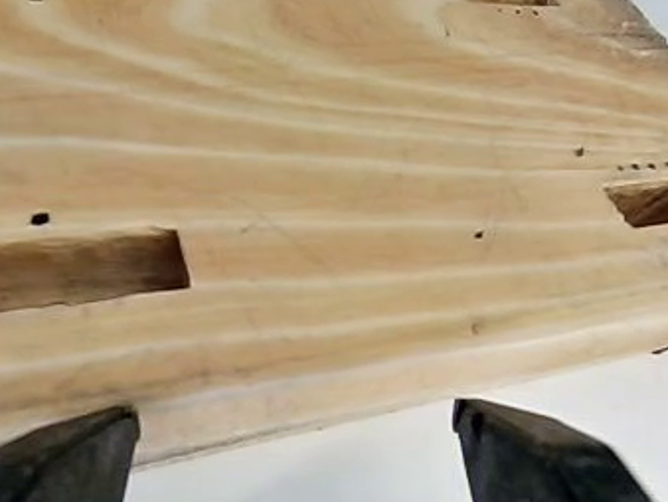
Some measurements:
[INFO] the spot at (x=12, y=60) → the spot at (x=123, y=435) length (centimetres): 9.1
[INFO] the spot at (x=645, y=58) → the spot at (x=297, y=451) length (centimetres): 17.7
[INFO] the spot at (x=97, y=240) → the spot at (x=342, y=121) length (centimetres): 6.7
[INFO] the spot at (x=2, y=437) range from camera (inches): 3.5
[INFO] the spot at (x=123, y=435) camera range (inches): 3.3
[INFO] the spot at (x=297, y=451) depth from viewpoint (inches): 5.0
